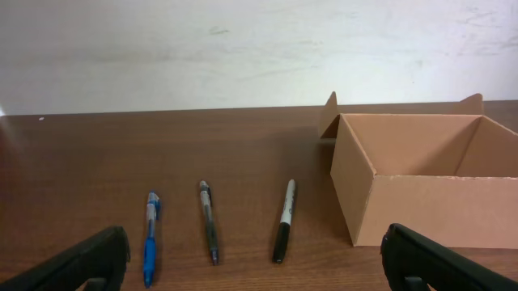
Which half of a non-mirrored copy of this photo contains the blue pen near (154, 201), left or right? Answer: Left.
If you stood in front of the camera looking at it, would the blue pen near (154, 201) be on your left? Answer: No.
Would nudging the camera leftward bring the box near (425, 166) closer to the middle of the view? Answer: No.
